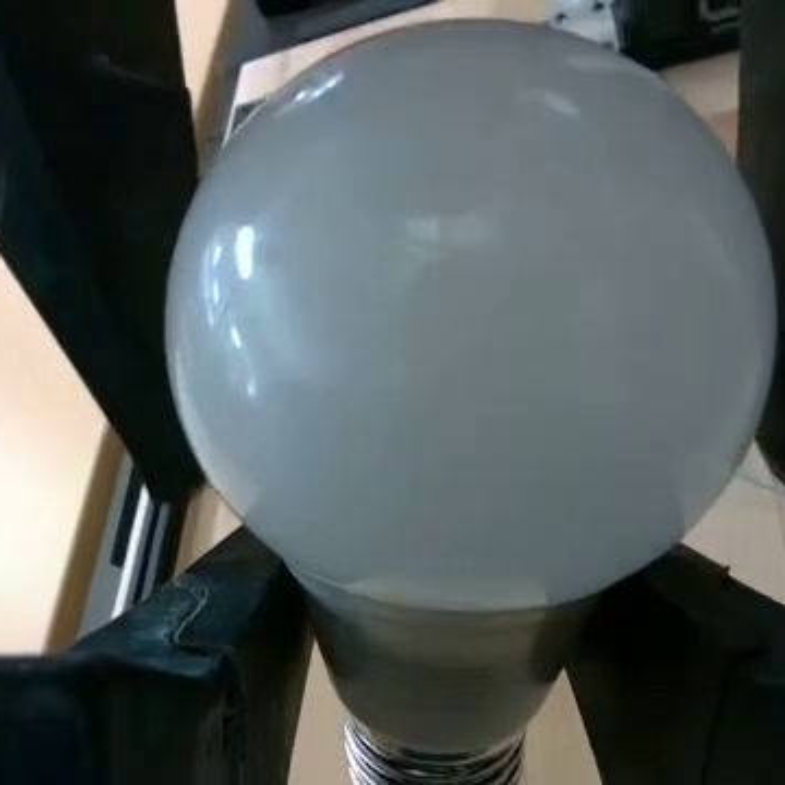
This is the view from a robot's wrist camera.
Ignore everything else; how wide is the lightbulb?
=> 5.7 centimetres
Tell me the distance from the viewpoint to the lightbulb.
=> 5.9 centimetres
